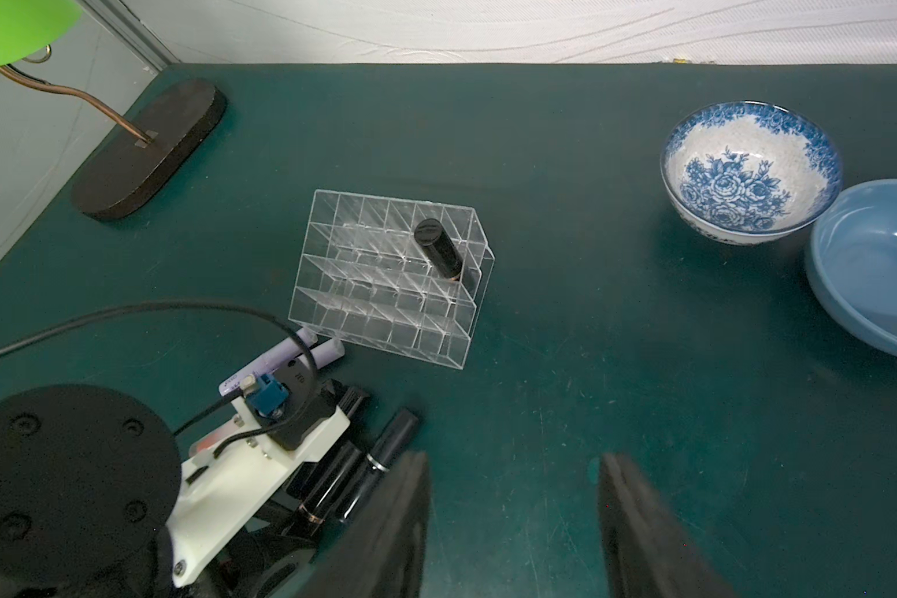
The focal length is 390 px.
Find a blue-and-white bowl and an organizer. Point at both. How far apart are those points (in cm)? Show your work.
Blue-and-white bowl: at (752, 165), depth: about 32.8 cm
Organizer: at (371, 295), depth: about 35.9 cm
Offset across the image: about 34.8 cm
Depth offset = 35.9 - 32.8 = 3.1 cm
Straight-line distance = sqrt(offset across the image^2 + depth offset^2) = sqrt(34.8^2 + 3.1^2) = 34.9 cm
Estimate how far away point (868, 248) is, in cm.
29.0
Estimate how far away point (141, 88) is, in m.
0.61
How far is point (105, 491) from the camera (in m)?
0.13
